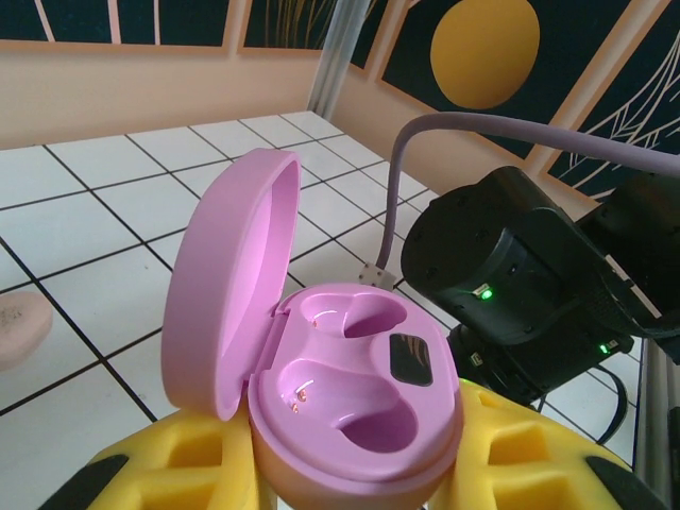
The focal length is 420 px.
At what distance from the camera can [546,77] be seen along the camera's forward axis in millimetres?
650

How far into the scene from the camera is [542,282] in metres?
0.182

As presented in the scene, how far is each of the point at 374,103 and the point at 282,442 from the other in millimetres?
835

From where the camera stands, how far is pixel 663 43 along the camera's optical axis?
561 mm

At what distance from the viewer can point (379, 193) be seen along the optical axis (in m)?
0.677

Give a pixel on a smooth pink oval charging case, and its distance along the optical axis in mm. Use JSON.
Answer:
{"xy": [351, 393], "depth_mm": 79}

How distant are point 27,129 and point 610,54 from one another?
0.768m

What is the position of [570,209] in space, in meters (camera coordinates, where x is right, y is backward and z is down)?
(0.387, -0.696, -0.079)

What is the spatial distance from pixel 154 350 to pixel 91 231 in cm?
15.6

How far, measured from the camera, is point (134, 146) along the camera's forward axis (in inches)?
21.43

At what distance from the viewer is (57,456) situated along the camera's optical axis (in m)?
0.261

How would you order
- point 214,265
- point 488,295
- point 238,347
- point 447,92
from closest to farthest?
point 214,265, point 238,347, point 488,295, point 447,92

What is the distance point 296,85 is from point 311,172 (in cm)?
25.6

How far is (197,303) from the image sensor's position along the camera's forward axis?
6.1cm

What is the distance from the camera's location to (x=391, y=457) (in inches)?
2.49

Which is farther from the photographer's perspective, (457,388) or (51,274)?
(51,274)

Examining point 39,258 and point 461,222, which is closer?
point 461,222

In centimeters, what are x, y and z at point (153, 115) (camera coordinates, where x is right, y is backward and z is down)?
(-26.2, -59.3, -20.2)
